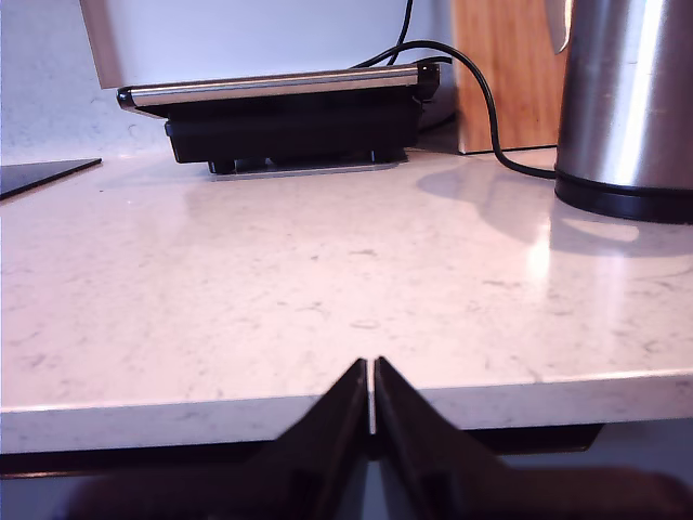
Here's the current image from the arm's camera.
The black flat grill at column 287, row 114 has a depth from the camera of 49.8 centimeters.
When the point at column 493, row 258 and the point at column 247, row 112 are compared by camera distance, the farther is the point at column 247, row 112.
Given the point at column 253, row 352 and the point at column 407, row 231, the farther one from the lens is the point at column 407, row 231.
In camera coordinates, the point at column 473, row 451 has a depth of 8.4 centimeters.
